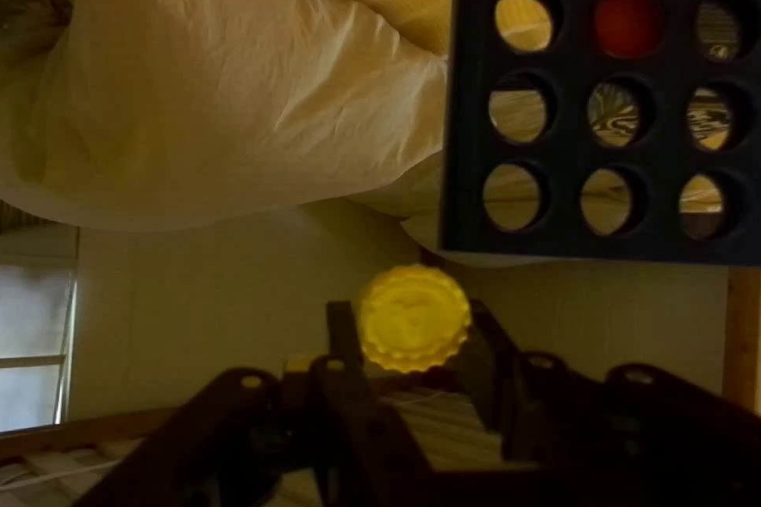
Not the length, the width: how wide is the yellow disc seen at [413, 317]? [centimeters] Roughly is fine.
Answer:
~3 centimeters.
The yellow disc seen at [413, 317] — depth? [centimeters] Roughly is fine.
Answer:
~15 centimeters.
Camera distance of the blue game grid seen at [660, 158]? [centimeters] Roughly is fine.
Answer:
~20 centimeters.
